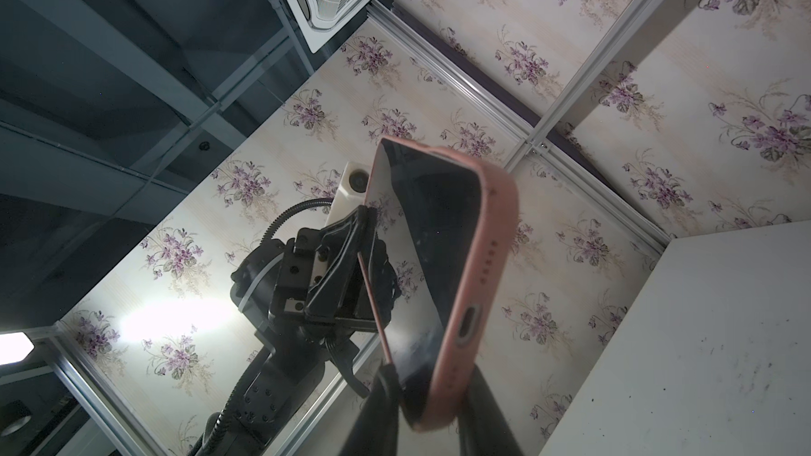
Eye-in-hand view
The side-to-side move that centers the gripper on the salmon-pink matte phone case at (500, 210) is 18 mm to the right.
